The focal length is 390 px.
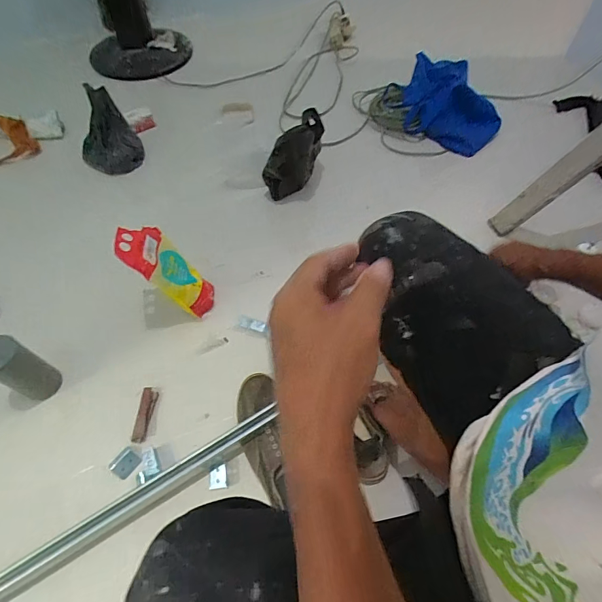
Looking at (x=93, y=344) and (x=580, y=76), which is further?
(x=580, y=76)

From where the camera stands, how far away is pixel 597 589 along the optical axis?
0.18 m

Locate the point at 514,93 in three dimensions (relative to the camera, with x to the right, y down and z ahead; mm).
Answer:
(737, -716, 1333)

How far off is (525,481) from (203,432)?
62.5cm

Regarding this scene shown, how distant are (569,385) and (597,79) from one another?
5.080 feet

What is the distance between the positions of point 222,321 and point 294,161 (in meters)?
0.46

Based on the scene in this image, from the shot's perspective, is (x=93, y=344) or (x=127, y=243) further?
(x=93, y=344)

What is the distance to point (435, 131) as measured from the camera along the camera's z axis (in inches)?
49.63

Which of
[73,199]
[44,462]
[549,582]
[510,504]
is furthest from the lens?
[73,199]

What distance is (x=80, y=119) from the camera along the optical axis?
1.18 metres

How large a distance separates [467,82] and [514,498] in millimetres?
1350

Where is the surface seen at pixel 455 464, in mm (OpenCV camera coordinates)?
(153, 163, 385)

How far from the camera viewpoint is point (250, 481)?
0.70 m

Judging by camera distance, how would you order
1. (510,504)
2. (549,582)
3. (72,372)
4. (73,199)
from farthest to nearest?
(73,199) → (72,372) → (510,504) → (549,582)

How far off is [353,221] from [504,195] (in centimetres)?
67.5

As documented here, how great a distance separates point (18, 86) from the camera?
113.4 centimetres

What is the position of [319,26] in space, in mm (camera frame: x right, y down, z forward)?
(81, -1188, 1673)

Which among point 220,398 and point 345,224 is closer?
point 220,398

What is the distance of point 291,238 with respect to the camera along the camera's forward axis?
1.28m

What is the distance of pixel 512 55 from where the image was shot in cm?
125.2

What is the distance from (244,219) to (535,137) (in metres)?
1.13

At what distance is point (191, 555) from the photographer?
0.29 meters

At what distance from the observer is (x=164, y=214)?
1.28m
